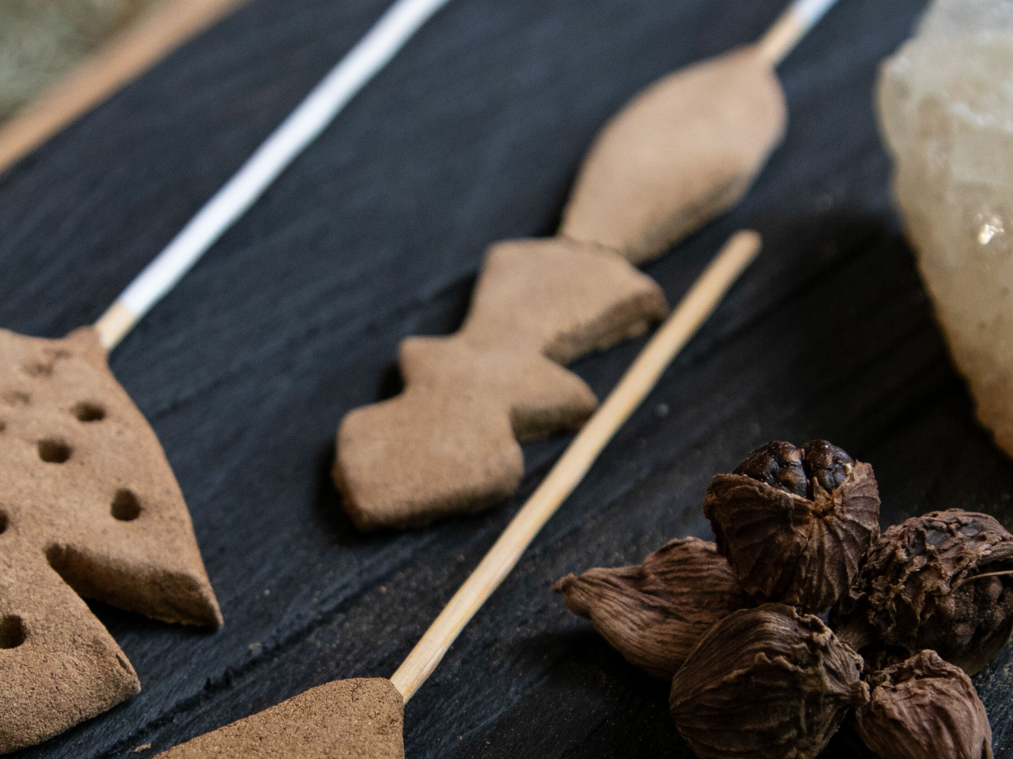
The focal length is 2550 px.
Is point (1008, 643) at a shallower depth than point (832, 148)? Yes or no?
Yes
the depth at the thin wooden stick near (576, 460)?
28.8 cm
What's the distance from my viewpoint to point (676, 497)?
28.8 cm
